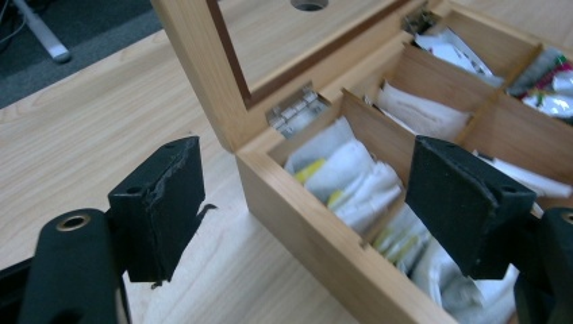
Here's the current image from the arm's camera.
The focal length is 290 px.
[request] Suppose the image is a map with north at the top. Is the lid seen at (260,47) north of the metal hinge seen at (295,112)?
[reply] Yes
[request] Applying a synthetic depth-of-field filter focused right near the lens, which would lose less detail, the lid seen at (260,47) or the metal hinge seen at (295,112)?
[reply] The metal hinge
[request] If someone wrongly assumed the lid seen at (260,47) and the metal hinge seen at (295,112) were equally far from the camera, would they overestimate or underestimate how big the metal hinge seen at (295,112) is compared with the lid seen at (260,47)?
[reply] Overestimate
